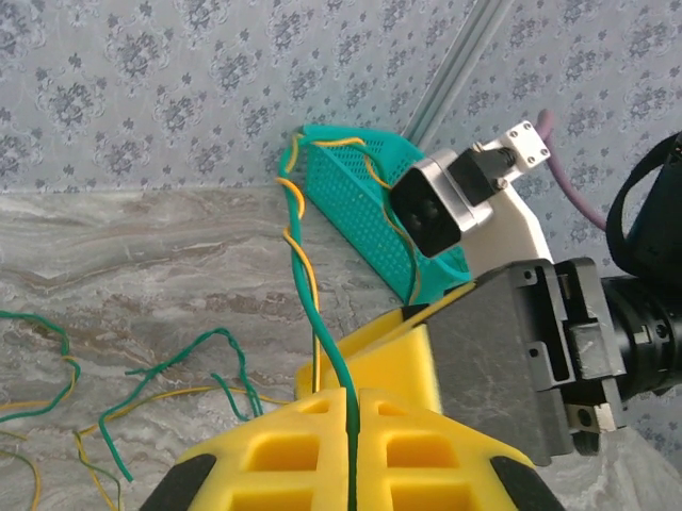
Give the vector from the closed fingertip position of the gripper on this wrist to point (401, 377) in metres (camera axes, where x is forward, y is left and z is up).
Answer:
(0.029, -0.015, 0.000)

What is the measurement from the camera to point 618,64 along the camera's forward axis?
2.018 feet

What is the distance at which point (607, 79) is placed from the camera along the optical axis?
0.627 m

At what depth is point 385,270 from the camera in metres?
0.596

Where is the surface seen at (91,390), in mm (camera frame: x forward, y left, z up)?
(328, 202, -106)

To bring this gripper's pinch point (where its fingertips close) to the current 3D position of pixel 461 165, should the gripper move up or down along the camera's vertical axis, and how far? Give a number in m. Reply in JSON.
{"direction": "up", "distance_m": 0.074}

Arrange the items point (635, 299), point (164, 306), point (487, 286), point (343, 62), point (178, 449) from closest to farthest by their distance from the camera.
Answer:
point (487, 286), point (635, 299), point (178, 449), point (164, 306), point (343, 62)

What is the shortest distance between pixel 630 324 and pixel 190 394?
1.080 ft

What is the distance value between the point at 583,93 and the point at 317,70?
16.50 inches

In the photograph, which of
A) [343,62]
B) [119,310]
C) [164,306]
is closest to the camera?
[119,310]

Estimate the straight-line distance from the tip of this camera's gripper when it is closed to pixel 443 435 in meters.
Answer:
0.028

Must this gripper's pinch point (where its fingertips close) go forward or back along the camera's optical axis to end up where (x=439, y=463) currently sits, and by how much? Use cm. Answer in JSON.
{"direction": "back", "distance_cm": 2.2}

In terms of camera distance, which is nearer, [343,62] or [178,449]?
[178,449]

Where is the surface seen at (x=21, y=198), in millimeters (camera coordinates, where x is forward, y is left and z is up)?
(439, 345, 61)

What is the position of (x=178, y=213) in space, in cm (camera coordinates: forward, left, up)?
(53.2, 21.4, 5.5)

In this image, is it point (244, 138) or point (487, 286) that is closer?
point (487, 286)

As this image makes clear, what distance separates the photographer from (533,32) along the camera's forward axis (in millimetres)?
688

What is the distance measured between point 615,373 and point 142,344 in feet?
1.199

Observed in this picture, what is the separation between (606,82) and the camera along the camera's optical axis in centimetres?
62.9

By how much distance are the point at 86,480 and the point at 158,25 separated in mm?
425

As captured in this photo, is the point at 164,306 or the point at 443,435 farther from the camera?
the point at 164,306

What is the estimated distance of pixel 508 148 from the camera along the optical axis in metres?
0.181

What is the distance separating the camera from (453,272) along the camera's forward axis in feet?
1.644

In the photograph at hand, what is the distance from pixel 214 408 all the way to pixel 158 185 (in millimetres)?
342

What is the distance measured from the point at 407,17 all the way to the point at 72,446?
676 mm

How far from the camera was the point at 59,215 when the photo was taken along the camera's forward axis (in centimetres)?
44.4

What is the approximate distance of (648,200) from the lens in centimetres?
18.2
